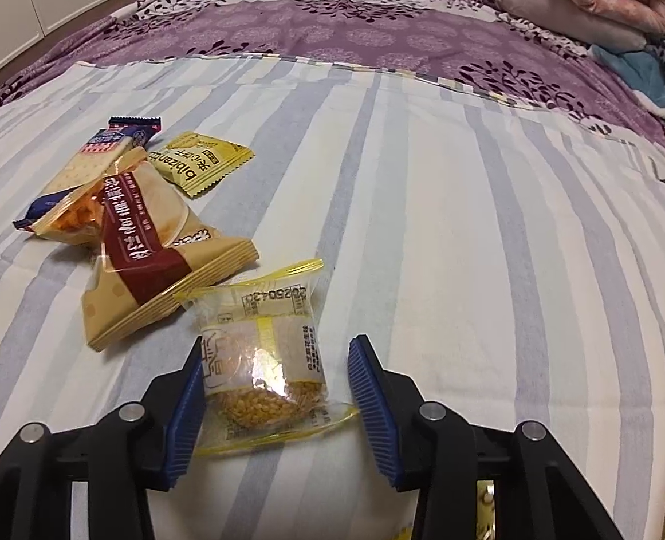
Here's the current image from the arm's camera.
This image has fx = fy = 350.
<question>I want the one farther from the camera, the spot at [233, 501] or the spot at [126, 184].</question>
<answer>The spot at [126, 184]</answer>
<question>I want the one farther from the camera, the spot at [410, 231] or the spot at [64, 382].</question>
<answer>The spot at [410, 231]</answer>
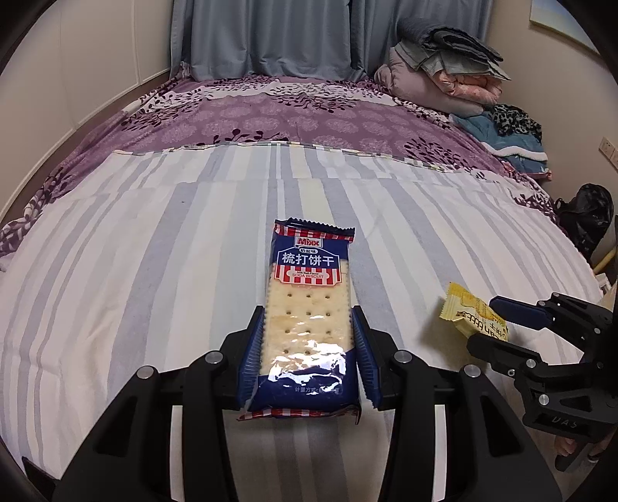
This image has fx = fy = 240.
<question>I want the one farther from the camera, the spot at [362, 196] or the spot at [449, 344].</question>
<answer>The spot at [362, 196]</answer>
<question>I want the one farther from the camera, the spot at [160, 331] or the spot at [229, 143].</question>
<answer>The spot at [229, 143]</answer>
